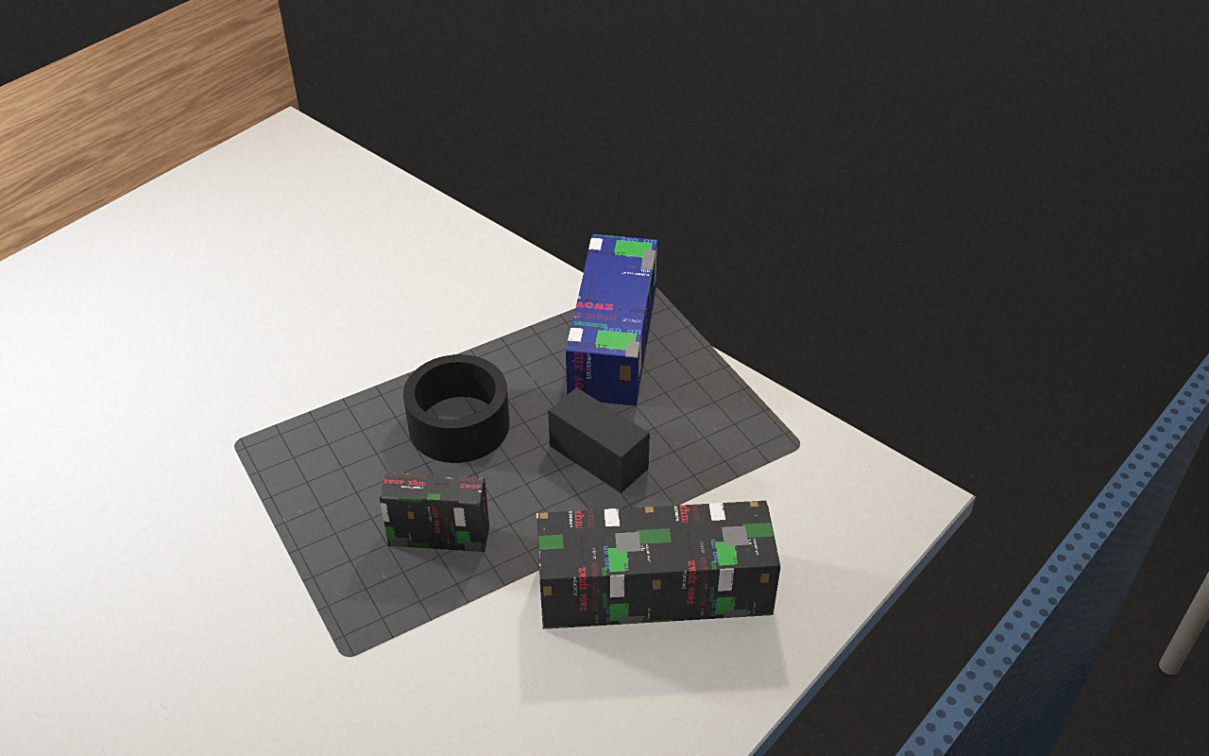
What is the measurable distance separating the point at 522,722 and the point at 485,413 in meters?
0.298

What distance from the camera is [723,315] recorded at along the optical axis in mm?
2449

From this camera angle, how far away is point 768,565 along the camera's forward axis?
1.045m

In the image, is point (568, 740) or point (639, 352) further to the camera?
point (639, 352)

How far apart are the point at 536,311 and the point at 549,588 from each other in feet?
1.324

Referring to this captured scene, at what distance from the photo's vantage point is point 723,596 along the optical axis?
1.069 m

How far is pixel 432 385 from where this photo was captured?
1250 millimetres

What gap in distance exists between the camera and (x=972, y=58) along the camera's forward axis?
121.89 inches

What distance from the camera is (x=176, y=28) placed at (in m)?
1.458

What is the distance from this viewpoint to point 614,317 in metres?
1.260

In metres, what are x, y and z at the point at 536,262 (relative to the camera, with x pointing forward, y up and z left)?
(1.425, 0.127, 0.074)

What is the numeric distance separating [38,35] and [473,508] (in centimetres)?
261.2

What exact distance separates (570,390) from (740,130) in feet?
5.722

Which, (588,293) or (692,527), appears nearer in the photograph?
(692,527)

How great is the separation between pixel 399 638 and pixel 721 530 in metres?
0.283

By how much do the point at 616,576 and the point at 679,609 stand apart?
7.4 centimetres

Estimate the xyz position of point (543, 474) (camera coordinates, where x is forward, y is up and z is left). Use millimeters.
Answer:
(1205, -90, 57)

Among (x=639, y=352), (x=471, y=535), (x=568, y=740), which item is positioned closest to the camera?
(x=568, y=740)

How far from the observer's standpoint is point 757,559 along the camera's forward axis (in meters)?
1.049

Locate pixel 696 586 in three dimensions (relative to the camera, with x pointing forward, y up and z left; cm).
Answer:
(105.6, -17.0, -7.5)

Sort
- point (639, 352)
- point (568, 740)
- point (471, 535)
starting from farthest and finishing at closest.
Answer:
point (639, 352), point (471, 535), point (568, 740)

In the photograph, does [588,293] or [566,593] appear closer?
[566,593]

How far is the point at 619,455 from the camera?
1.155 m
